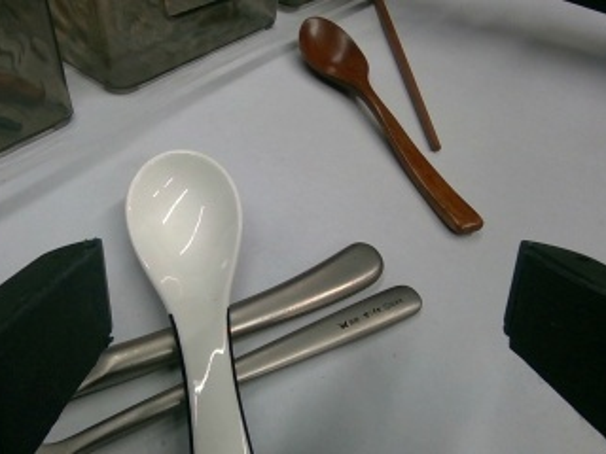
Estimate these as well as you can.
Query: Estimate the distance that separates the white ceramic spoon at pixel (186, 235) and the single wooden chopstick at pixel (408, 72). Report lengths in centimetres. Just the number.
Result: 20.9
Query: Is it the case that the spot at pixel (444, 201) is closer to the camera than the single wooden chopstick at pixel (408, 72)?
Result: yes
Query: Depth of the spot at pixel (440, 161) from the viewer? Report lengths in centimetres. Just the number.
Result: 23.1
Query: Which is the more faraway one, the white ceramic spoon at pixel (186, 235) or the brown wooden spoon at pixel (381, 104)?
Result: brown wooden spoon
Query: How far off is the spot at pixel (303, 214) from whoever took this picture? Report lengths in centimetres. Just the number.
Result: 18.3
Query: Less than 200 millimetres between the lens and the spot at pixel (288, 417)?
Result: yes
